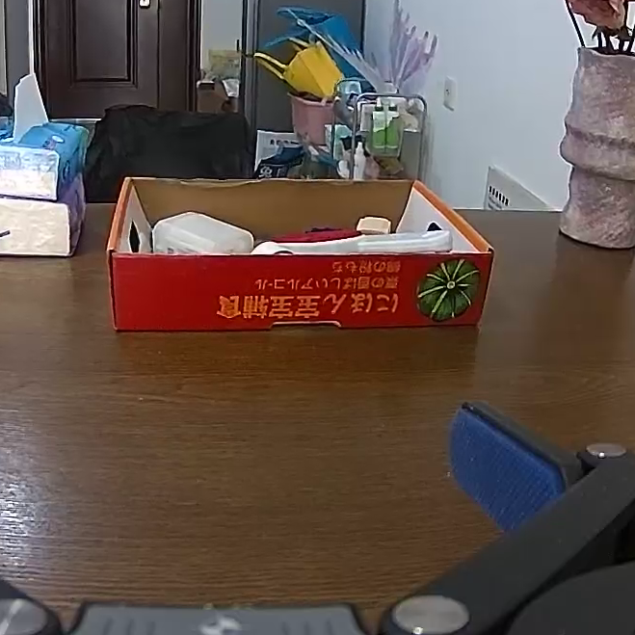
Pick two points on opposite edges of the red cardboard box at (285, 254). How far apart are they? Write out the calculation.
True span ≈ 32.1 cm
Edges: (109, 254), (491, 254)
Apparent span = 491 − 109 = 382 px
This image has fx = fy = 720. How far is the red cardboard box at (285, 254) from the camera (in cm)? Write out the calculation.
Depth = focal length × true span / apparent span = 720 × 32.1 / 382 = 60.5 cm
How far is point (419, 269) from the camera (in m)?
0.586
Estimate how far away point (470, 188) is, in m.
1.946
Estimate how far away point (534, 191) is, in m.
1.559
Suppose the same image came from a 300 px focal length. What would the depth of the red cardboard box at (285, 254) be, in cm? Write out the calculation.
Depth = focal length × true span / apparent span = 300 × 32.1 / 382 = 25.2 cm
